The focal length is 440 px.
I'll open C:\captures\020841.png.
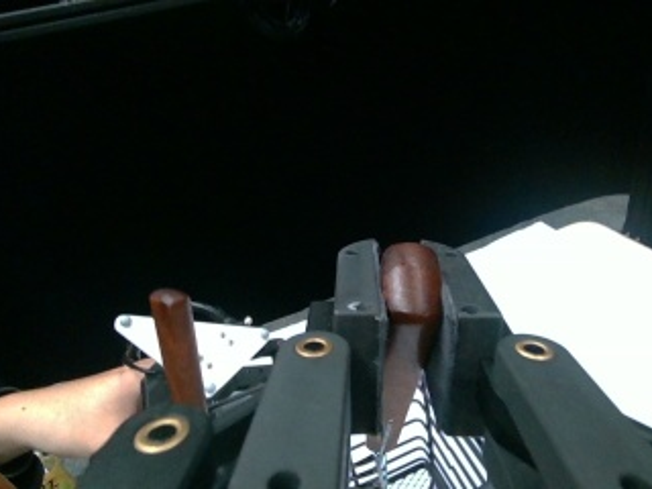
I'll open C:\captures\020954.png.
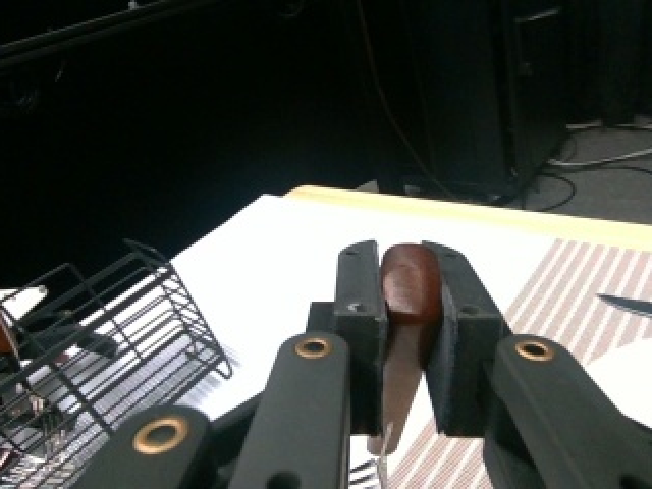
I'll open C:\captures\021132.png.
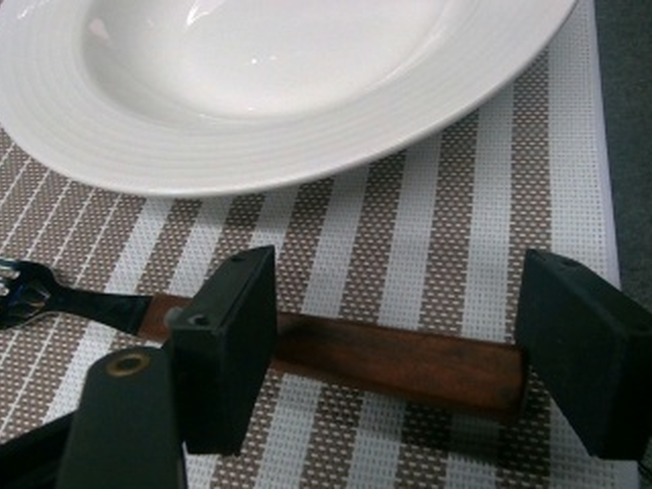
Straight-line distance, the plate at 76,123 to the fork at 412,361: 124 millimeters.
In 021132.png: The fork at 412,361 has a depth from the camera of 100 millimeters.
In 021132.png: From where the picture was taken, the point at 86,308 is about 144 millimeters away.
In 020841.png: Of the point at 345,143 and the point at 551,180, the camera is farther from the point at 551,180.
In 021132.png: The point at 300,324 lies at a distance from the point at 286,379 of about 33 millimeters.
